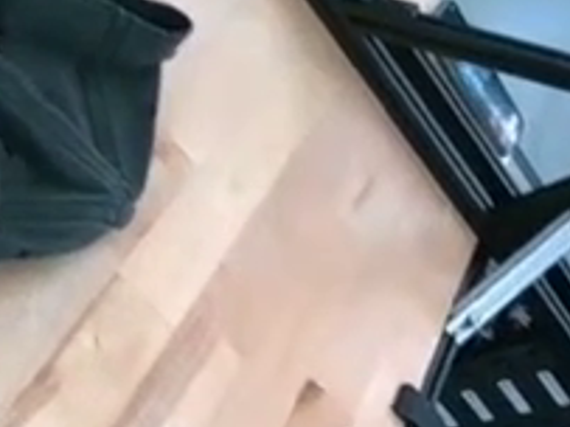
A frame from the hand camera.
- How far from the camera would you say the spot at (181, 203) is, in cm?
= 55.7
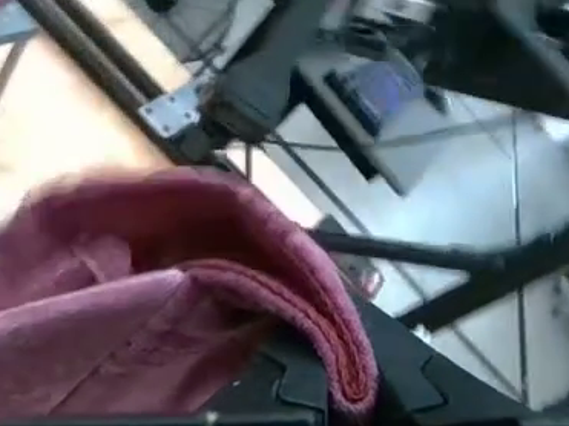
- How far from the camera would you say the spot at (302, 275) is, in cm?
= 8.4
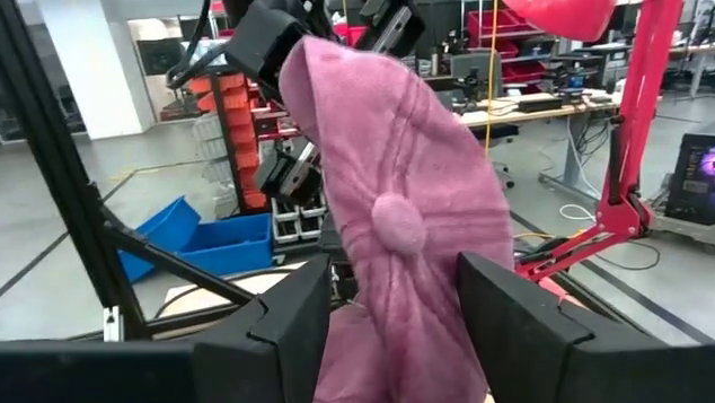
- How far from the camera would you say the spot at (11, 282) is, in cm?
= 249.6
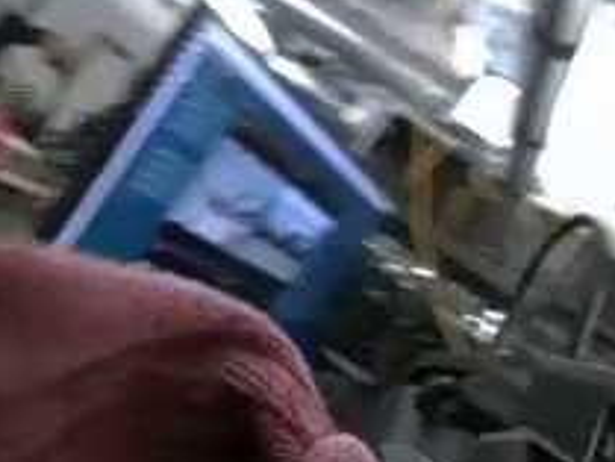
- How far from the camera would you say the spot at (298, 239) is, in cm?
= 129.1
